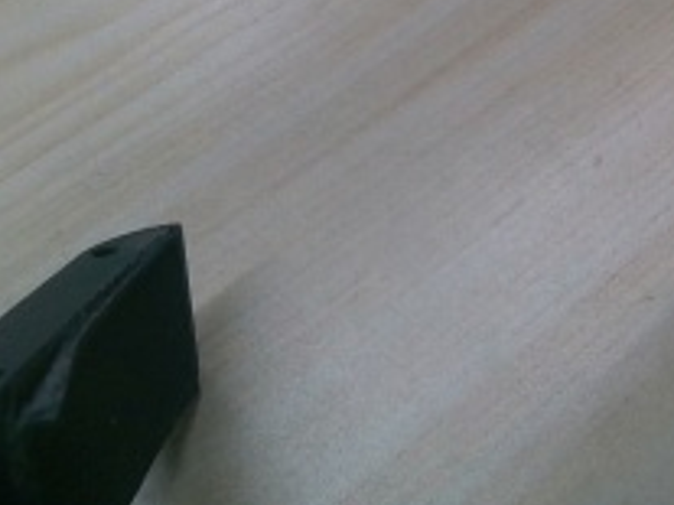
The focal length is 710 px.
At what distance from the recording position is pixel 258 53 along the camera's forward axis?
5.14 inches

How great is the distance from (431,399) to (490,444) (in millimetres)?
10

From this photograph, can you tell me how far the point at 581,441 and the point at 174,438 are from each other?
0.06 m

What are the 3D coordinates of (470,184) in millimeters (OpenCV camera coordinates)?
(22, -11, 114)

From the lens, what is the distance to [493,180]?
0.11m

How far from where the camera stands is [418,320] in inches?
4.16

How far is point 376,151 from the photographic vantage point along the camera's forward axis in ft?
0.39

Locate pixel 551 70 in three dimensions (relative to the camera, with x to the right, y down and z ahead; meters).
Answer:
(0.039, -0.033, 0.122)

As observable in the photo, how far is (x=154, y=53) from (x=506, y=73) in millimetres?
65

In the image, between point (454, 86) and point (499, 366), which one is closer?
point (499, 366)

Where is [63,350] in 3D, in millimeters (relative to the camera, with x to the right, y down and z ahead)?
(-24, 9, 67)

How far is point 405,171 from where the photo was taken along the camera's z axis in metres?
0.12

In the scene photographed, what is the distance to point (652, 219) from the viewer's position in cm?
10.8

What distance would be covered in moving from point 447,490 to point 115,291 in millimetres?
51

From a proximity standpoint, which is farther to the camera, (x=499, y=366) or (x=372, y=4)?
(x=372, y=4)

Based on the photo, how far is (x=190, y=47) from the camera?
0.437 ft

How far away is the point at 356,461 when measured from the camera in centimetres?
9.8

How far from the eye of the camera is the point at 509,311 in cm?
10.4
